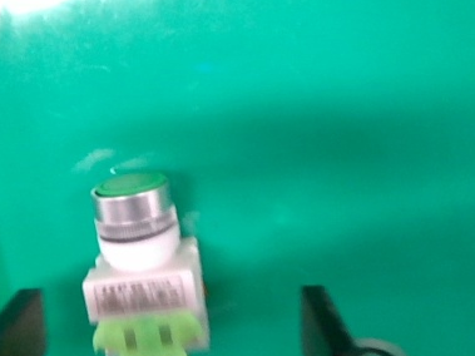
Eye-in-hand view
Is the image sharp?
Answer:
No, the image is soft and blurry overall.
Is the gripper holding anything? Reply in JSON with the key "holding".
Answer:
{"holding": null}
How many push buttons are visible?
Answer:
Just one
How close are the fingertips to the white-bodied green-capped button at pixel (138, 266), distance-wise (meters)? Leave out the unit.
Answer:
0.023
